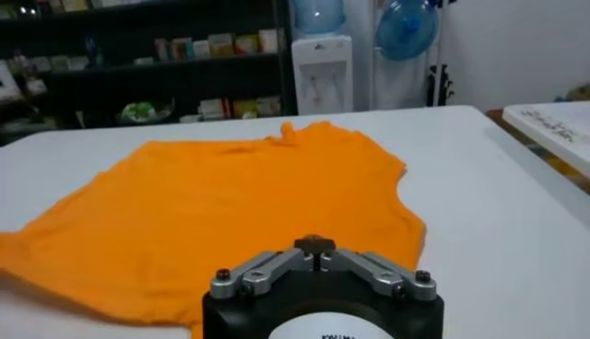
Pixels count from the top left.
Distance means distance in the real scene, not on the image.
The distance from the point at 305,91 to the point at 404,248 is 1.37 m.
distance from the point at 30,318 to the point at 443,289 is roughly 0.40 m
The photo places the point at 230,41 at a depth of 1.76 m.
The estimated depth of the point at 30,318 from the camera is 0.29 m.
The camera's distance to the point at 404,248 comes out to 0.32 m.
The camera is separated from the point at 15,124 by 2.01 m.
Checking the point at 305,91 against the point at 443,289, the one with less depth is the point at 443,289.
